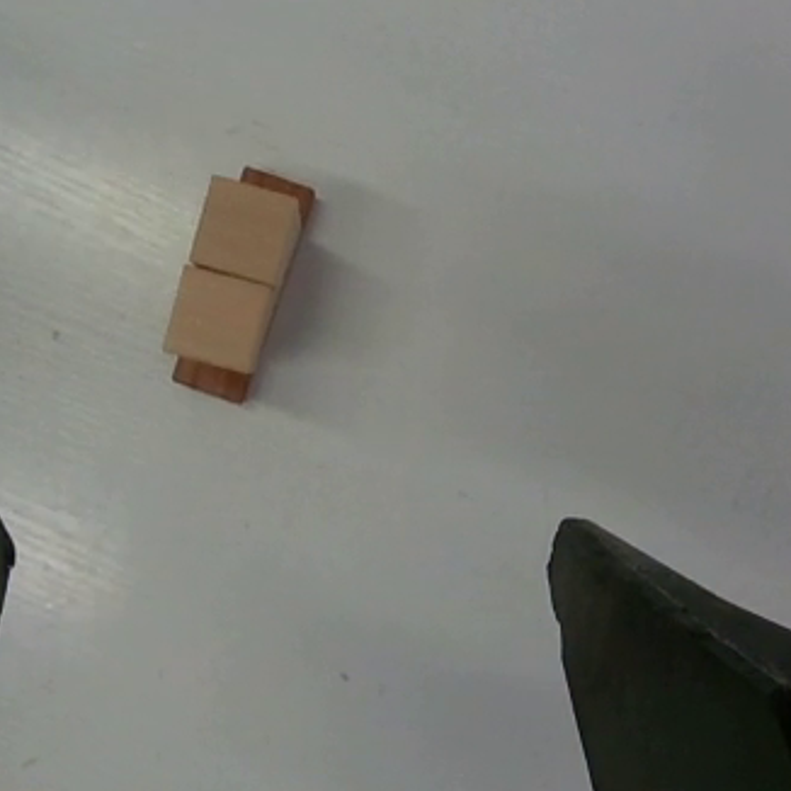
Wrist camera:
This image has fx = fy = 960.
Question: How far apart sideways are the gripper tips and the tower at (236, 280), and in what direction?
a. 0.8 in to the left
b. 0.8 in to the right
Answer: a

